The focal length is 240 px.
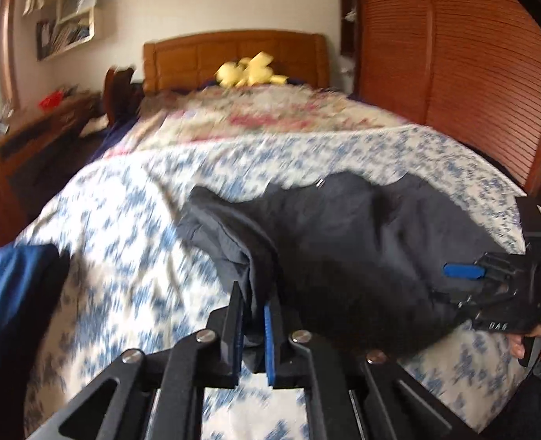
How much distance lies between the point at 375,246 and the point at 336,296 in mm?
108

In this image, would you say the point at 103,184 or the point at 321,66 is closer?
the point at 103,184

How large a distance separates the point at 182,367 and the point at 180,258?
29.4cm

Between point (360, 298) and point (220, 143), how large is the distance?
24.52 inches

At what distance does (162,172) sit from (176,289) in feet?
1.226

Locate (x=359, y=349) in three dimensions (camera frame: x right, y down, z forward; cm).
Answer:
(9.2, 13.0, 20.6)

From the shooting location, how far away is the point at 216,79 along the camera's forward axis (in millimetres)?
1485

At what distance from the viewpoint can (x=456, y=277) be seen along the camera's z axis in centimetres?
25.3

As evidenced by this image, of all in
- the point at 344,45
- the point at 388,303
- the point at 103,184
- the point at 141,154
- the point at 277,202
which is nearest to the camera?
the point at 388,303

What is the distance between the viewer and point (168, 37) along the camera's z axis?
135.3 cm

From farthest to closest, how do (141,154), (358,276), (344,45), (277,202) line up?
(344,45)
(141,154)
(277,202)
(358,276)

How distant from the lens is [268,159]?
622 millimetres

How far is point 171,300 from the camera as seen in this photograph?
277mm

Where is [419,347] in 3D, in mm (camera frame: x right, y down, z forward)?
(170, 140, 204)

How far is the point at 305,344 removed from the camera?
0.076 meters

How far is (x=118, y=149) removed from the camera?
75.5cm

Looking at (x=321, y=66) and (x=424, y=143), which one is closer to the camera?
(x=424, y=143)

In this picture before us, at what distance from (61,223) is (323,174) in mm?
635

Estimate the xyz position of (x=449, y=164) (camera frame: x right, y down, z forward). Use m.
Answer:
(0.599, -0.187, 0.620)

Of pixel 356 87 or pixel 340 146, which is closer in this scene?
pixel 340 146

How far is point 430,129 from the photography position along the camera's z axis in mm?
779

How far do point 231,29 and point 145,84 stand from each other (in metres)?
0.805

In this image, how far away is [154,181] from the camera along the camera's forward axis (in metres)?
0.497
